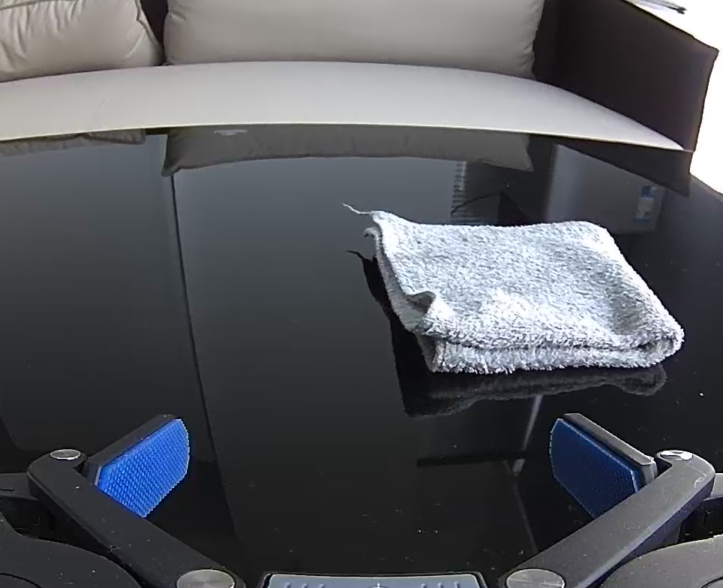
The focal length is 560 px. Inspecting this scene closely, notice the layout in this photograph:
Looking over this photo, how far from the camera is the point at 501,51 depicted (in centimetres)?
125.3

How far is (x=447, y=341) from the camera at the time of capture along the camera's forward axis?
0.251 metres

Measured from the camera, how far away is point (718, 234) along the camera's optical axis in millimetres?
421

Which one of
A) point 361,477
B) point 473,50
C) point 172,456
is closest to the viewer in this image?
point 172,456

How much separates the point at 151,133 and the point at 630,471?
0.610 meters

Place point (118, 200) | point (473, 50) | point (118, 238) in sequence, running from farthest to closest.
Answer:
point (473, 50) > point (118, 200) > point (118, 238)

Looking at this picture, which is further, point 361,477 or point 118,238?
point 118,238

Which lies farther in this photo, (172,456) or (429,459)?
(429,459)

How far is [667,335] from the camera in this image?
258mm

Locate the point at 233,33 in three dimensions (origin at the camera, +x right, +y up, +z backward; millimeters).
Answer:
(-301, 604, -1182)

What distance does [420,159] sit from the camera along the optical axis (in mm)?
524

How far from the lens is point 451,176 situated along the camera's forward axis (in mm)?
484

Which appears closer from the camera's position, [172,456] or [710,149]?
[172,456]

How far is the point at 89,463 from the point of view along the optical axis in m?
0.098

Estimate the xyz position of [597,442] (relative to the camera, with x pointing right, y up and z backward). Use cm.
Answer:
(5.2, -3.3, -11.4)

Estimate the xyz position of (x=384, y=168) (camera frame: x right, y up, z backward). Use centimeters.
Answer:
(2.0, 11.3, -49.8)

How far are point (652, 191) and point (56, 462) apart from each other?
54.5 centimetres

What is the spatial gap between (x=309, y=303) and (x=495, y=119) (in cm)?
62.1

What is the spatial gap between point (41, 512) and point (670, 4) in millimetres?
1860

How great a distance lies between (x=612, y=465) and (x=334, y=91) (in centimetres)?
89.0

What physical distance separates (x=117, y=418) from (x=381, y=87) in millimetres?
857

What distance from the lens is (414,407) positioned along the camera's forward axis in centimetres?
23.9

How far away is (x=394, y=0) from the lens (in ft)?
3.802
